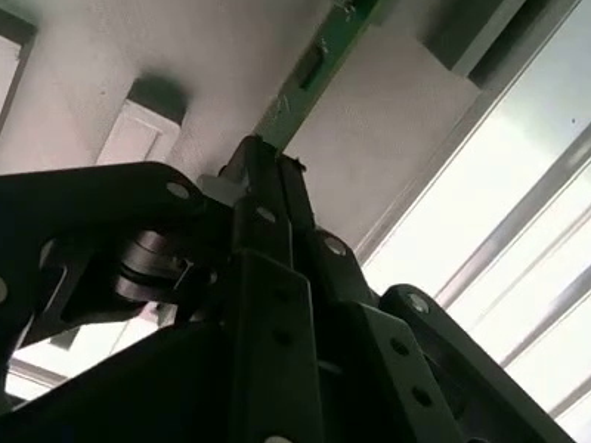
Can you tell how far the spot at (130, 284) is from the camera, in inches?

4.3 inches

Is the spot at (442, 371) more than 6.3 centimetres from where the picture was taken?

yep

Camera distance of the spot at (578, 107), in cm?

18.9 centimetres

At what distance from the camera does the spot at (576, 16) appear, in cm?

17.4 centimetres

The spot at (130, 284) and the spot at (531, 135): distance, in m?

0.140 metres

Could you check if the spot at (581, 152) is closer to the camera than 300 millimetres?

yep

